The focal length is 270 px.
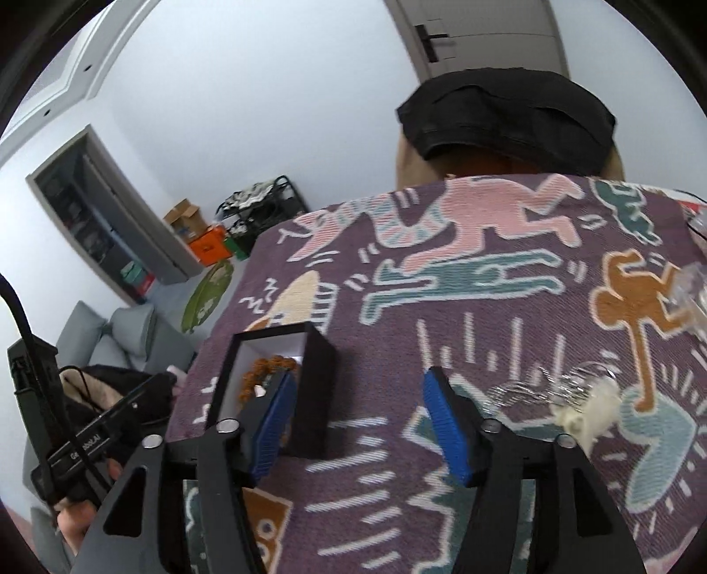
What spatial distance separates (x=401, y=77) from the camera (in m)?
1.060

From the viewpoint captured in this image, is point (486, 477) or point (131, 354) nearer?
point (486, 477)

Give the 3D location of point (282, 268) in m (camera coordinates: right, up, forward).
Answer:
(-0.123, 0.058, 0.428)

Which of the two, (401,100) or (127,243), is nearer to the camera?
(401,100)

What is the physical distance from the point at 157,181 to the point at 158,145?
40.5cm

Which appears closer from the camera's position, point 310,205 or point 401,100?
point 401,100

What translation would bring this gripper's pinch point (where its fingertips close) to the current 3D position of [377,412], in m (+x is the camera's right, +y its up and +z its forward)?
(0.016, -0.059, 0.097)

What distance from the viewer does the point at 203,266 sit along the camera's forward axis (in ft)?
8.060

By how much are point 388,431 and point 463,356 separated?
92 millimetres

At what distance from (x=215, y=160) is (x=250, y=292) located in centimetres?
183.1

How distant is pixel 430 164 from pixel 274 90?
1.365m

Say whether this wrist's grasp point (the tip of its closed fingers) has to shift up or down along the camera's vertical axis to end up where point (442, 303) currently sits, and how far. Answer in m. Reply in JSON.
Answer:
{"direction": "up", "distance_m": 0.037}

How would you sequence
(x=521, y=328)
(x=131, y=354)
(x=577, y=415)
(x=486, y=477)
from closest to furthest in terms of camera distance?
(x=486, y=477) → (x=577, y=415) → (x=521, y=328) → (x=131, y=354)

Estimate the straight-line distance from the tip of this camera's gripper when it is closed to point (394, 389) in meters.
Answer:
0.117

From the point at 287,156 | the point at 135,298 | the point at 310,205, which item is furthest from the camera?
the point at 135,298

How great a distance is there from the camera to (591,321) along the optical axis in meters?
0.187

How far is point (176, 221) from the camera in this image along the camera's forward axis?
201.4 centimetres

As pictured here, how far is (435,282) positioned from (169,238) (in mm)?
2721

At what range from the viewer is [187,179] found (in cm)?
177.8

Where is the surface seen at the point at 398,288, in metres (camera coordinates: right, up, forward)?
(0.046, 0.017, 0.307)

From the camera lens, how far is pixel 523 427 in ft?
0.548

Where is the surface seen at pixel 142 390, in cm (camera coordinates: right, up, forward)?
(-15.9, -6.4, 14.7)

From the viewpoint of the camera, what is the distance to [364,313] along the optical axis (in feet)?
0.994

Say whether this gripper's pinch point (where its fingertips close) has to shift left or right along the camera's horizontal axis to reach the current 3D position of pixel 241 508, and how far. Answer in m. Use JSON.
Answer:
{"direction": "left", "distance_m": 0.029}

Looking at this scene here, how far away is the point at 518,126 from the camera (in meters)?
0.379

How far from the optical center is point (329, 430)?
23.0 centimetres

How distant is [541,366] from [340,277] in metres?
0.262
